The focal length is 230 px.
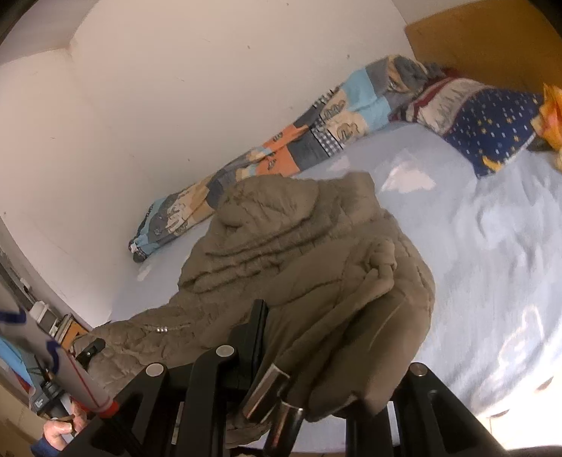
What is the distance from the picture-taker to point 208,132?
4.315 ft

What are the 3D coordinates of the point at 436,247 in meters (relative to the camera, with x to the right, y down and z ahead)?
(0.233, 0.024, 0.292)

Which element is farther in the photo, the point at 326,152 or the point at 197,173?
the point at 197,173

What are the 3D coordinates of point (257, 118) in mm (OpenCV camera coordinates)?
(-136, -646, 1254)

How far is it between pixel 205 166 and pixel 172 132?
0.33m

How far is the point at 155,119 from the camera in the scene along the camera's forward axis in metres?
1.27

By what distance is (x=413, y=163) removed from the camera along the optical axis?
0.51 meters

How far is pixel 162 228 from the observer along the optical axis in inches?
43.40

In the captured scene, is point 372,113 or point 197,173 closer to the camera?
point 372,113

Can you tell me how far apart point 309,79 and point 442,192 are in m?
1.06

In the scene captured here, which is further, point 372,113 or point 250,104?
point 250,104

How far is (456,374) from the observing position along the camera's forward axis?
0.15m

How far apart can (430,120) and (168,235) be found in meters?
1.24

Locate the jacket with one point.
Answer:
(287,250)

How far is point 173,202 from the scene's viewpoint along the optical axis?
1235 millimetres

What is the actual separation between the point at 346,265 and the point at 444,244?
0.976ft

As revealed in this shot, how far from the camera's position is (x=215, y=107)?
1.22 metres

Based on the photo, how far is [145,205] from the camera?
141.8 centimetres
